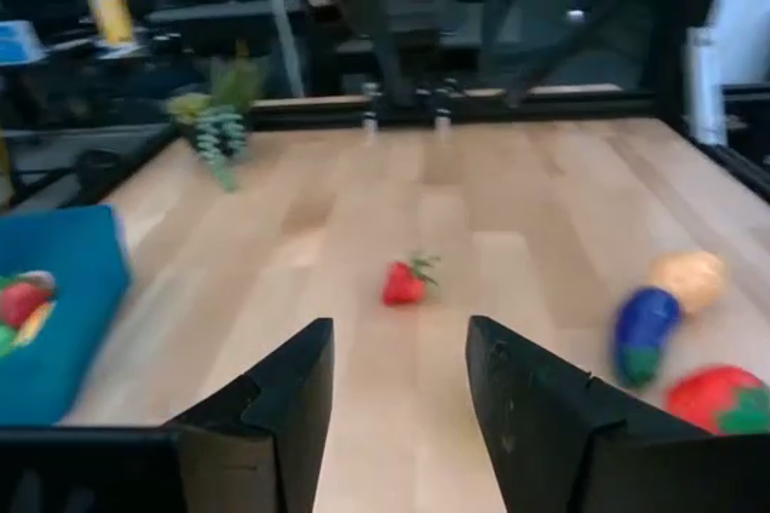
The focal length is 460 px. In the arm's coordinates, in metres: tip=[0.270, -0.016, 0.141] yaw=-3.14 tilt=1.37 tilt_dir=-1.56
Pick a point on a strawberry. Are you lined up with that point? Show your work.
Strawberry: at (407, 278)
Going straight down, the gripper lands: below the image
Offset right in the image: about 0.020 m
Offset up in the image: about 0.205 m
Image right, in the arm's axes = (cos(yaw), sin(yaw)) = (cos(-3.14), sin(-3.14)) = (-1.000, -0.002)
Image up, in the arm's axes = (-sin(yaw), cos(yaw)) = (0.002, -1.000)
Move = offset right * image right + offset up * image up = 0.020 * (-1.000, -0.002) + 0.205 * (0.002, -1.000) = (-0.020, -0.205) m
Goal = tip + move = (0.270, -0.016) + (-0.020, -0.205) = (0.250, -0.221) m
Length of the move = sqrt((-0.020)^2 + (-0.205)^2) = 0.206 m
Lined up (within 0.02 m)? 0.206 >= 0.02, so no
